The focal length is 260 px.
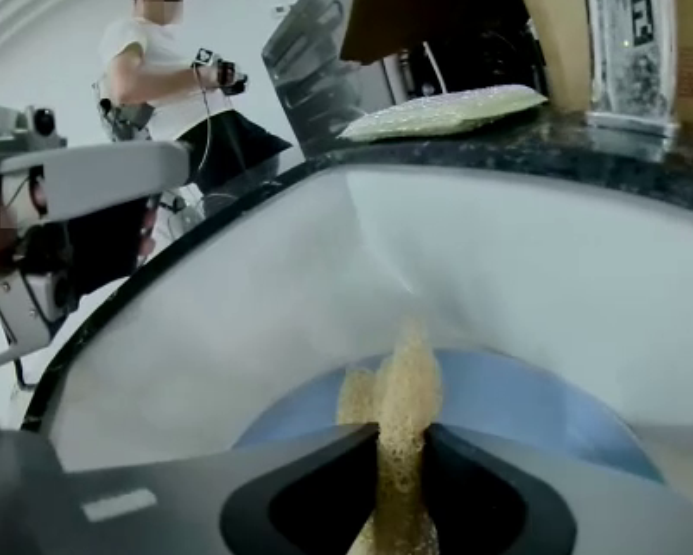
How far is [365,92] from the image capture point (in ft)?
1.50

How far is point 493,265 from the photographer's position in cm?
13.7

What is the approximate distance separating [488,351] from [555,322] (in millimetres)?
69

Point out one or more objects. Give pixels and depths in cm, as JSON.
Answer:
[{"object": "yellow sponge", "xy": [396, 414], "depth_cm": 9.4}]

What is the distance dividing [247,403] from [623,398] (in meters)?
0.26

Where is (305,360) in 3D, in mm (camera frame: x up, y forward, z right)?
(-70, 217, -37)

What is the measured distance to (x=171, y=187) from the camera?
12.4 centimetres

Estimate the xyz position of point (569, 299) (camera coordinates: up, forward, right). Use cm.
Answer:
(-1.0, 10.0, 11.0)

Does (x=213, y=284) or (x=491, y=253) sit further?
(x=213, y=284)

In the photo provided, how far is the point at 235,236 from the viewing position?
0.719 feet

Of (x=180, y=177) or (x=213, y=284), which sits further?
(x=213, y=284)

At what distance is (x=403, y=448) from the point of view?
0.09 meters

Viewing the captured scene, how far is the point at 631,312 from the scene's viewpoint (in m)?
0.07

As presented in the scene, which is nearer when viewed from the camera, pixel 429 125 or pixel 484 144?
pixel 484 144

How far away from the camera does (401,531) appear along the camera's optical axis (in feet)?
0.26

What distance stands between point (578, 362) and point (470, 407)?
0.247 feet

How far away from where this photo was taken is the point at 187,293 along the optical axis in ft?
0.68

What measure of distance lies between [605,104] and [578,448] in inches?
7.41
